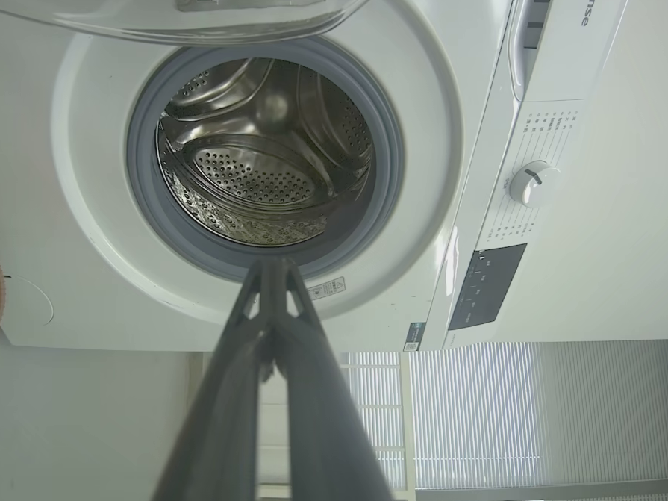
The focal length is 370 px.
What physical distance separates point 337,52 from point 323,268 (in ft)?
0.93

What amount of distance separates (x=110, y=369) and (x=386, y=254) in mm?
881

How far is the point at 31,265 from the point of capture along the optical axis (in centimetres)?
47.1

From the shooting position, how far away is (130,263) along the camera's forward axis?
50.0cm

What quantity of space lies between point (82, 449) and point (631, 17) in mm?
1248

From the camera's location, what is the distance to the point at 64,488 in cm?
73.9

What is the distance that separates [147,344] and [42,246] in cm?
22.2

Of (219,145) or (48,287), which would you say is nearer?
(48,287)

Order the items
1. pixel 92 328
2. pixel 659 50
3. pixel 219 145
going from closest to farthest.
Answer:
pixel 659 50, pixel 92 328, pixel 219 145

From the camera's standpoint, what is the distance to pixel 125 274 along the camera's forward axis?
49.5 centimetres

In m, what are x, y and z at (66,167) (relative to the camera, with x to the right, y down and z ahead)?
(-0.327, -0.102, 0.406)

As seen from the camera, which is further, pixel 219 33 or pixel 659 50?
pixel 659 50

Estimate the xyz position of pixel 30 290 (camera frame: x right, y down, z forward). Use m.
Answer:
(-0.458, 0.062, 0.497)

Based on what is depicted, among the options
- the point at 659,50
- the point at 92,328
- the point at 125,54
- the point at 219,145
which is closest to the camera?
the point at 125,54

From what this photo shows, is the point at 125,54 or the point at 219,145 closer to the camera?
the point at 125,54

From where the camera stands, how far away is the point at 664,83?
45.3 centimetres

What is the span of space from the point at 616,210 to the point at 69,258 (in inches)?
30.52

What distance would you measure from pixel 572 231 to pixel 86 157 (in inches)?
26.24

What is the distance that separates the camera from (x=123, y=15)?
0.34 meters

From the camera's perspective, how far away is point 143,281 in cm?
51.5

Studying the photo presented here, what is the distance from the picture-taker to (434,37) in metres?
0.38

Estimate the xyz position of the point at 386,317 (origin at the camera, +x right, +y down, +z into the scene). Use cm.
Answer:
(7.9, 10.5, 58.6)

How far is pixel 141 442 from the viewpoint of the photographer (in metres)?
1.15
